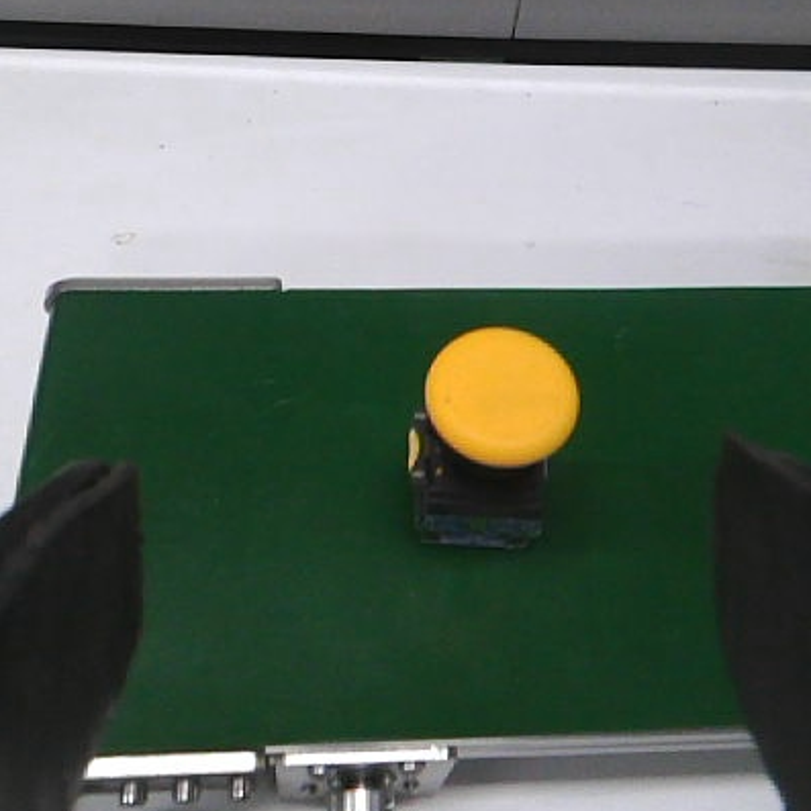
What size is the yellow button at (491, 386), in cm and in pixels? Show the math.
Actual span ≈ 4.0 cm
Endpoints: (448, 343), (555, 450)
Span in the image = √((555 - 448)² + (450 - 343)²) = 151 px
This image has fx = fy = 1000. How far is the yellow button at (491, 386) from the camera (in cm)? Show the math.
Distance from the camera = focal length · actual span / span in the image = 1000 · 4.0 / 151 = 26.5 cm
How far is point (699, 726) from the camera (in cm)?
27.5
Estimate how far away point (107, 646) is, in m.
0.099
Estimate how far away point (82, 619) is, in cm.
9.4
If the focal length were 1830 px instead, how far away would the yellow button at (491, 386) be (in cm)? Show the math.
Distance from the camera = focal length · actual span / span in the image = 1830 · 4.0 / 151 = 48.5 cm
